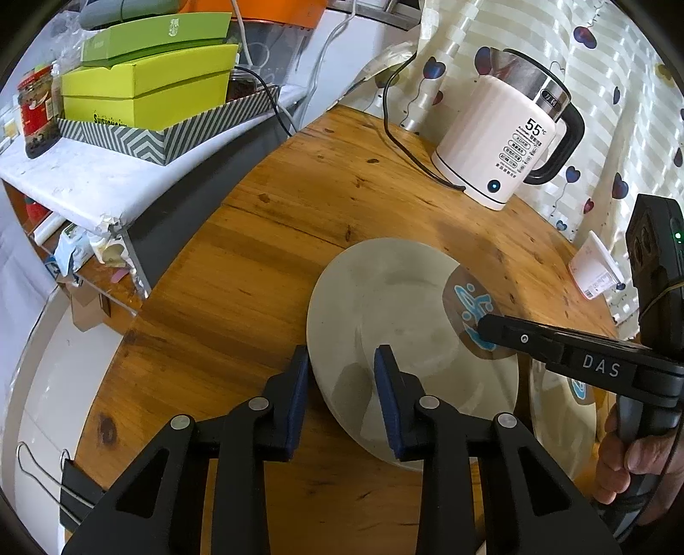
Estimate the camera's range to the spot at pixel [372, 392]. About 11.9 centimetres.
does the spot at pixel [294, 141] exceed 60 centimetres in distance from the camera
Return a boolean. false
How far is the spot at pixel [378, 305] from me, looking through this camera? The camera is 15.2 centimetres from the spot at pixel [378, 305].
